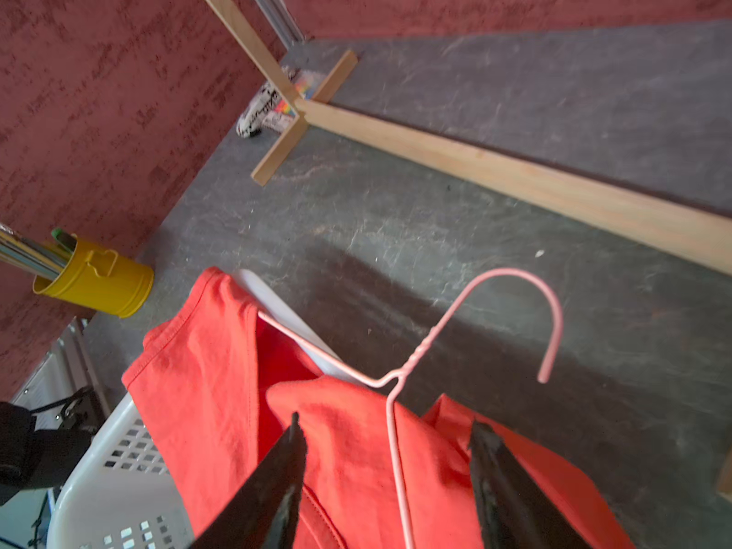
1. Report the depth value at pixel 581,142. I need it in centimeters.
about 30.1 cm
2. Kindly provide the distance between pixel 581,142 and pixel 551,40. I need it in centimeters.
about 16.1 cm
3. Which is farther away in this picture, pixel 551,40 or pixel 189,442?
pixel 551,40
